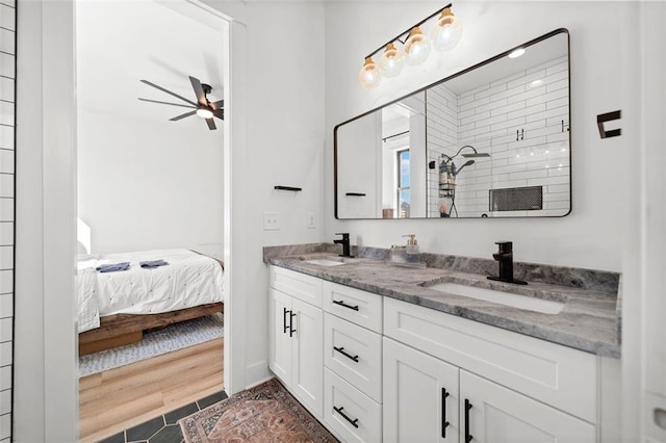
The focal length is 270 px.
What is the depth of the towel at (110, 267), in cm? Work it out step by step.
Opposite edges: (95, 269), (130, 265)
Actual size ~ 34.7 cm
Size in the image = sqrt((130 - 95)**2 + (269 - 265)**2) = 35 px
Distance from the camera = focal length * actual size / size in the image = 270 * 34.7 / 35 = 267.7 cm
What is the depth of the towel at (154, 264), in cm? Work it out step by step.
Opposite edges: (139, 266), (168, 263)
Actual size ~ 31.1 cm
Size in the image = sqrt((168 - 139)**2 + (266 - 263)**2) = 29 px
Distance from the camera = focal length * actual size / size in the image = 270 * 31.1 / 29 = 289.6 cm
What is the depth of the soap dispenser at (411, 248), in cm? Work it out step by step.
Opposite edges: (411, 233), (413, 263)
Actual size ~ 17.2 cm
Size in the image = sqrt((413 - 411)**2 + (263 - 233)**2) = 30 px
Distance from the camera = focal length * actual size / size in the image = 270 * 17.2 / 30 = 154.8 cm
